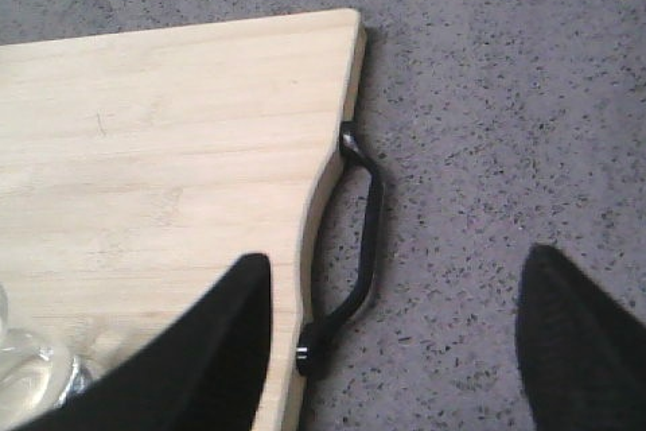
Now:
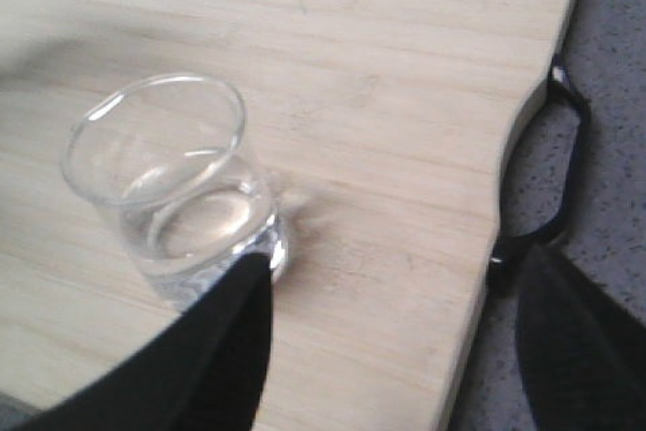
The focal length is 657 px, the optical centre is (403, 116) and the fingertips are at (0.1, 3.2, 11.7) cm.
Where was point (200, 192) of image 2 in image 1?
[0, 375]
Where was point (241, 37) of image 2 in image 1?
[43, 177]
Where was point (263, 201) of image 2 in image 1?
[58, 365]
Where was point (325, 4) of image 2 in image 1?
[124, 121]
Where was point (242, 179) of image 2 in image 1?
[42, 348]
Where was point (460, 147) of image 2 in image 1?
[262, 243]
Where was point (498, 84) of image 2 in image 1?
[292, 167]
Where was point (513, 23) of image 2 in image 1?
[301, 100]
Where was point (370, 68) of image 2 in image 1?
[173, 180]
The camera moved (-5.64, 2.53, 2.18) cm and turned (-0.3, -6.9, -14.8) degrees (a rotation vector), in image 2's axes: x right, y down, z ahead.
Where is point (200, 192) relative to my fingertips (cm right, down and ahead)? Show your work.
In image 1: (0, 375)
Lens distortion: small
Corrected for the turn = (0, 375) rotated by (0.3, 6.9, 14.8) degrees = (54, 260)
Parallax in x = 54 - 200 = -146 px
Pixels from centre = 54 - 403 = -349 px
Depth = (focal length × move right - pixels from centre × move ahead) / parallax = (657 × (-5.64) - (-349) × 2.18) / (-146) = (-3705.48 - (-760.82)) / (-146) = -2944.66 / (-146) = 20.2 cm
Right of the camera = (x - centre x) × depth / focal length = (200 - 403) × 20.2 / 657 = -6.2 cm
Down from the camera = (y - centre y) × depth / focal length = (192 - 116) × 20.2 / 657 = 2.3 cm
From the fingertips = (right, down, depth) - fingertips = (-6.2, 2.3, 20.2) - (0.1, 3.2, 11.7) = (-6.3, -0.9, 8.5) cm
If I closed now, would that point be between the fingertips? no
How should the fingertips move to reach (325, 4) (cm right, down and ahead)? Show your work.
In image 1: (124, 121)
Lens distortion: small
Corrected for the turn = (124, 121) rotated by (0.3, 6.9, 14.8) degrees = (220, 59)
Parallax in x = 220 - 325 = -105 px
Pixels from centre = 220 - 403 = -183 px
Depth = (focal length × move right - pixels from centre × move ahead) / parallax = (657 × (-5.64) - (-183) × 2.18) / (-105) = (-3705.48 - (-398.94)) / (-105) = -3306.54 / (-105) = 31.5 cm
Right of the camera = (x - centre x) × depth / focal length = (325 - 403) × 31.5 / 657 = -3.7 cm
Down from the camera = (y - centre y) × depth / focal length = (4 - 116) × 31.5 / 657 = -5.4 cm
From the fingertips = (right, down, depth) - fingertips = (-3.7, -5.4, 31.5) - (0.1, 3.2, 11.7) = (-3.8, -8.6, 19.8) cm
If I closed now, would that point be between the fingertips? no
